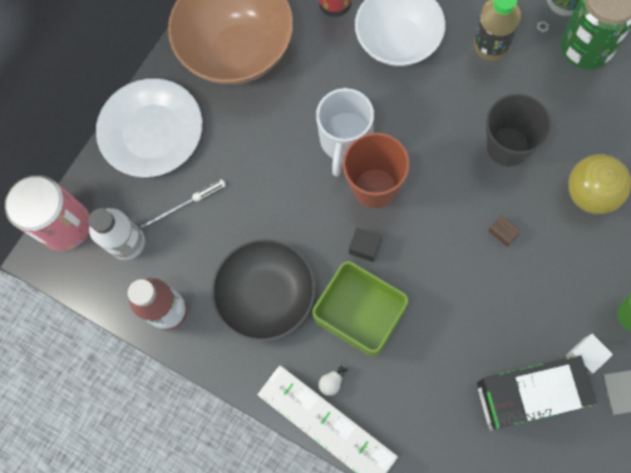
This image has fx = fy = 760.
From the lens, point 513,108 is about 103.2 cm away.
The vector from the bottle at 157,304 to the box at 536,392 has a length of 47.4 cm.
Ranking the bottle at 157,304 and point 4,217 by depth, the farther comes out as point 4,217.
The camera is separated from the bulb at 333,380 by 97.5 cm.
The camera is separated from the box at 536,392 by 91.4 cm.
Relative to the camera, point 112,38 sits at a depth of 121.5 cm.
